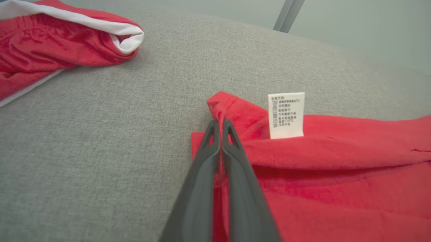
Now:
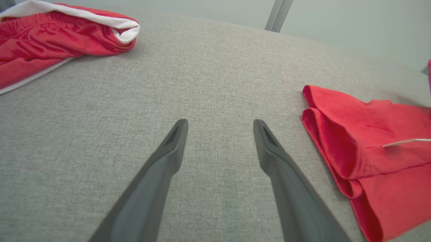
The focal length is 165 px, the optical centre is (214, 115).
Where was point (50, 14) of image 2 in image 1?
[36, 17]
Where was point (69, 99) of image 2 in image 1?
[58, 125]
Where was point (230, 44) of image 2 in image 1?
[245, 51]
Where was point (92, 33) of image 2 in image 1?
[86, 39]
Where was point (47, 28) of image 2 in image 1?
[32, 35]
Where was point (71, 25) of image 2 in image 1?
[61, 31]
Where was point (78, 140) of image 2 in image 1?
[69, 183]
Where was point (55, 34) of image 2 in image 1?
[42, 43]
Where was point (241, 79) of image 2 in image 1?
[259, 96]
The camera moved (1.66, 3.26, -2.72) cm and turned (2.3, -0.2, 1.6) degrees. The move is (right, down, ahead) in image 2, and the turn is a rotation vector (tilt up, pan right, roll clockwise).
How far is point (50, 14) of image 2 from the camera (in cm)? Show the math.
Match in image 1: (36, 17)
Lens distortion: too large to triangulate
Estimated depth ≈ 16.7 cm
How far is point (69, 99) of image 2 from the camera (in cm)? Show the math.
Match in image 1: (58, 125)
Lens distortion: too large to triangulate
Estimated depth ≈ 15.4 cm
